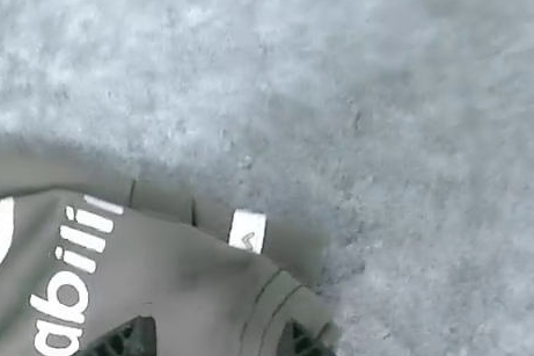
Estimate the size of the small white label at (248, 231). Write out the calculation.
Actual size ≈ 1.1 cm
Edges: (231, 228), (264, 234)
Size in the image = √((264 - 231)² + (234 - 228)²) = 34 px
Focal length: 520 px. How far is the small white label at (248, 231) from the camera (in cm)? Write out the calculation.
Depth = focal length × actual size / size in the image = 520 × 1.1 / 34 = 16.8 cm
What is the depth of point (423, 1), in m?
0.159
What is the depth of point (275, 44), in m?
0.162
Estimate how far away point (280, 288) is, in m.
0.155
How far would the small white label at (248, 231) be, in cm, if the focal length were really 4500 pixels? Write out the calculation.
Depth = focal length × actual size / size in the image = 4500 × 1.1 / 34 = 145.6 cm
